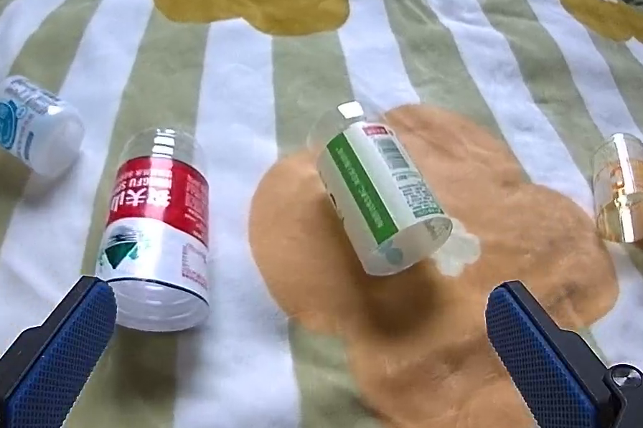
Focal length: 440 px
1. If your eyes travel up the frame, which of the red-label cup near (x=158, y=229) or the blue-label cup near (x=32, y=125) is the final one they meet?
the blue-label cup
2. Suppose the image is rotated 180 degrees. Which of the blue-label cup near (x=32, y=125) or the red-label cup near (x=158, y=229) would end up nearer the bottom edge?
the blue-label cup
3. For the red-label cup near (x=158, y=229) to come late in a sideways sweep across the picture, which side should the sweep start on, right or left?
right
